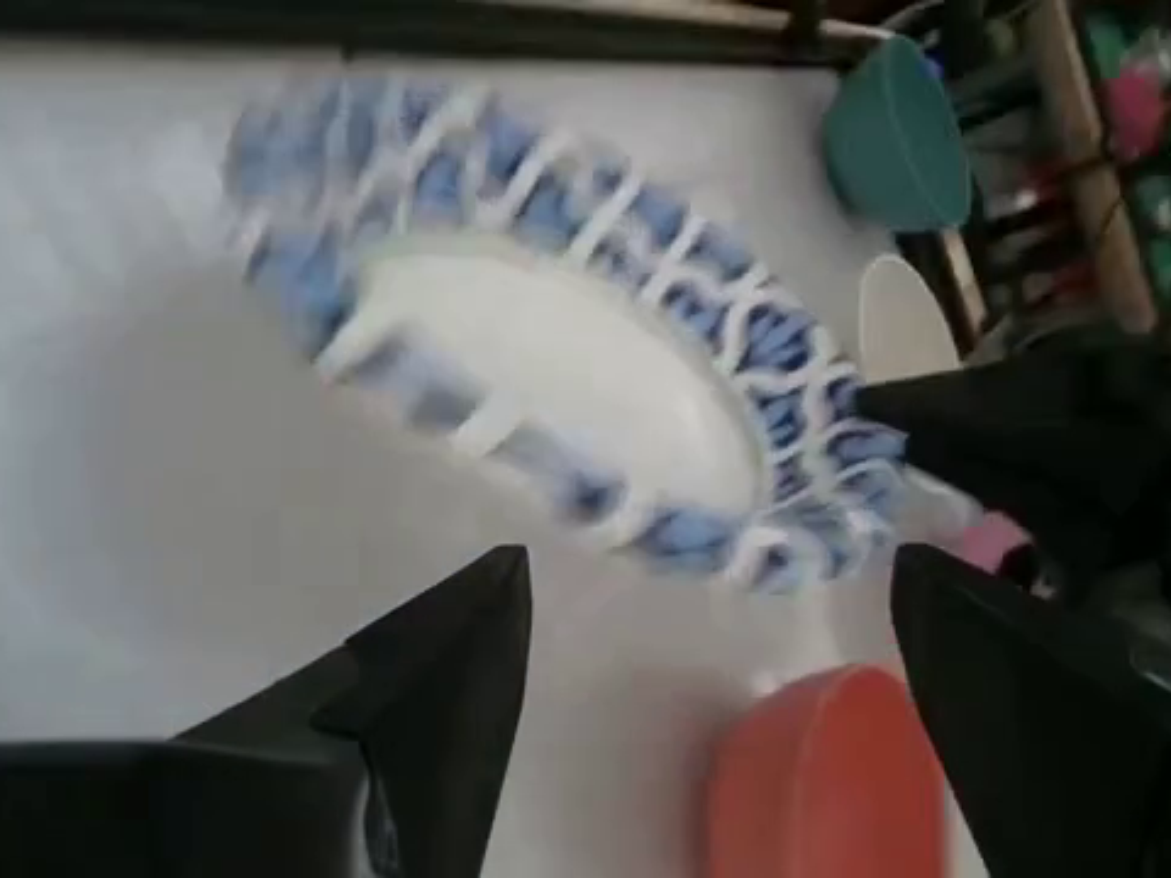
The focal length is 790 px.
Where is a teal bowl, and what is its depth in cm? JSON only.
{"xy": [889, 130], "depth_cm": 59.0}
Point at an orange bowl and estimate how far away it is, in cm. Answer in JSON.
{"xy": [796, 832], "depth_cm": 30.8}
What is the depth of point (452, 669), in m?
0.076
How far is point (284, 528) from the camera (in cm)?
25.5
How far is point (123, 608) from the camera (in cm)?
21.5
